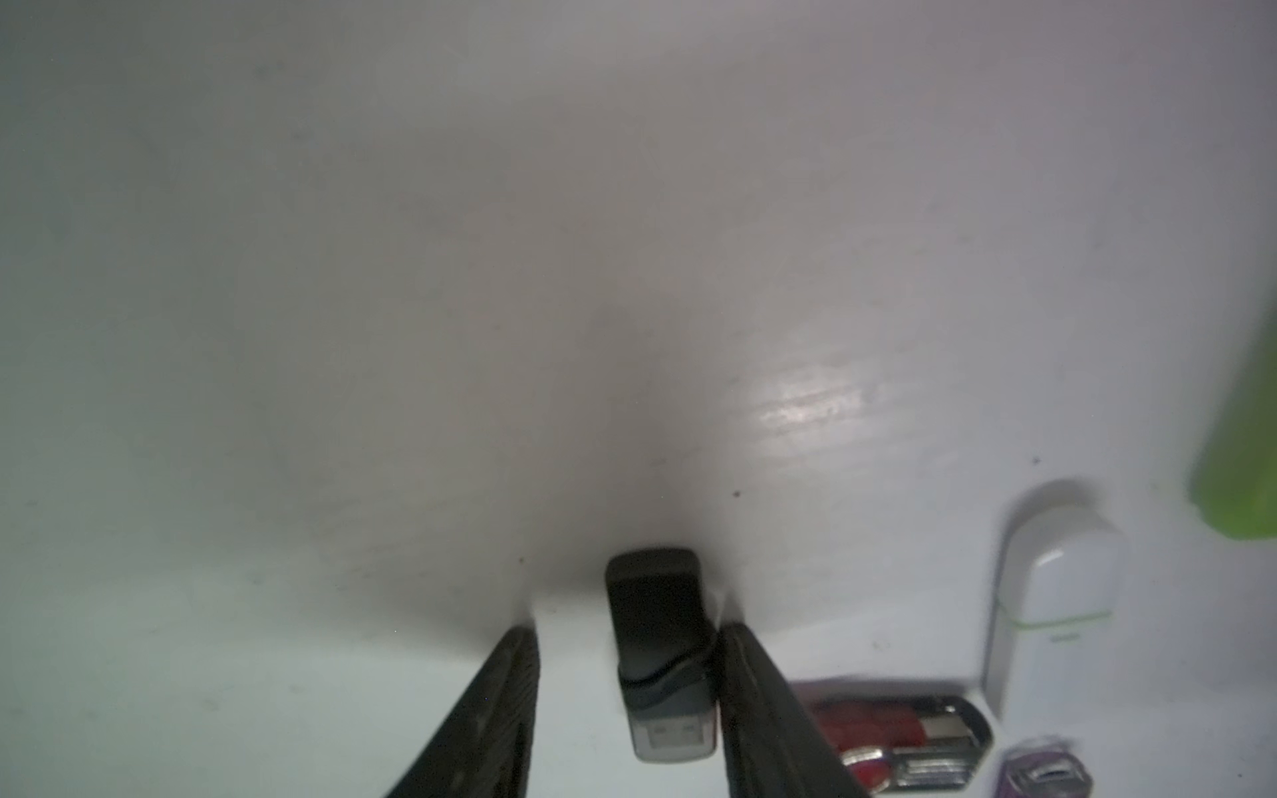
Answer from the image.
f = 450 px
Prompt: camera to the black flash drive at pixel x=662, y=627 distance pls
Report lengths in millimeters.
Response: 83 mm.

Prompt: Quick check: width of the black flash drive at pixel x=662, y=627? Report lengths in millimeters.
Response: 18 mm.

